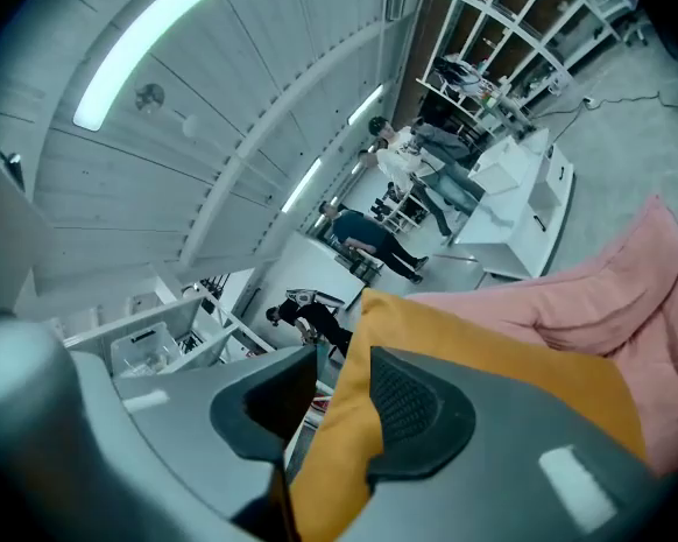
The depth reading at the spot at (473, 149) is 2.19 meters.
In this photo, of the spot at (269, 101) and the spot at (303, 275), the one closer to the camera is the spot at (269, 101).
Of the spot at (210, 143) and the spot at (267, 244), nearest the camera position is the spot at (210, 143).
